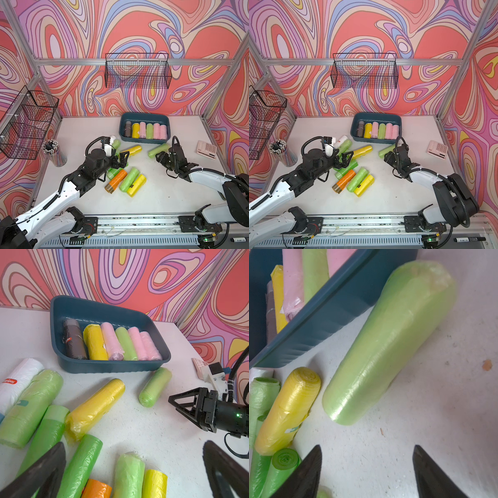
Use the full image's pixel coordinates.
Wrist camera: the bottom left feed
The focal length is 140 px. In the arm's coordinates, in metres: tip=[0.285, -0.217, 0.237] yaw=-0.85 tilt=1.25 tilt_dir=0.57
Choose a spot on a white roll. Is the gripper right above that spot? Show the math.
White roll: pixel (12, 382)
Going straight down, the gripper lands at: (83, 484)
Gap right in the picture ~ -0.164 m
Gap up in the picture ~ 0.135 m
Picture right, in the arm's axes = (cos(yaw), sin(yaw)) = (cos(-0.85), sin(-0.85)) = (0.660, -0.751)
Picture up, in the arm's axes = (-sin(yaw), cos(yaw)) = (0.751, 0.660)
Move = gap right * picture right + gap up * picture up = -0.164 * (0.660, -0.751) + 0.135 * (0.751, 0.660) = (-0.007, 0.212) m
Target = tip + move = (0.285, -0.217) + (-0.007, 0.212) = (0.278, -0.005) m
Distance to move = sqrt((-0.007)**2 + 0.212**2) = 0.212 m
Lined up (within 0.02 m)? 0.212 >= 0.02, so no
